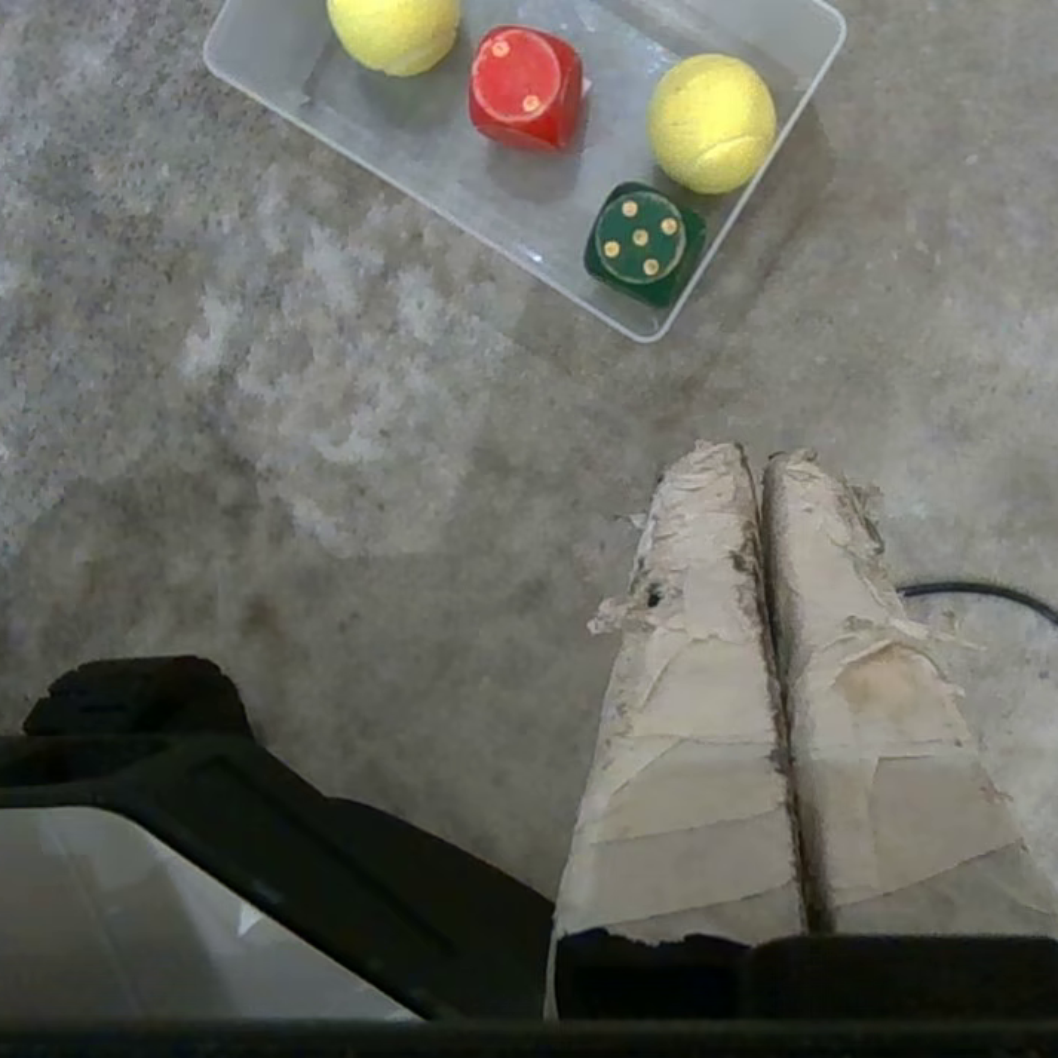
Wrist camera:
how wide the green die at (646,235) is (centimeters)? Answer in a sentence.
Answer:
The physical width of the green die at (646,235) comes out to 5.7 cm.
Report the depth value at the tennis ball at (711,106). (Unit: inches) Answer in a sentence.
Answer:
Looking through the camera, the tennis ball at (711,106) is about 18.6 in away.
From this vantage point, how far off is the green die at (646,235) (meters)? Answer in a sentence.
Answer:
Seen from the camera, the green die at (646,235) lies at a depth of 0.489 m.
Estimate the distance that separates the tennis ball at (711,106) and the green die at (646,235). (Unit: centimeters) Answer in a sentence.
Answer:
The 3D distance between the tennis ball at (711,106) and the green die at (646,235) comes to 7.0 cm.
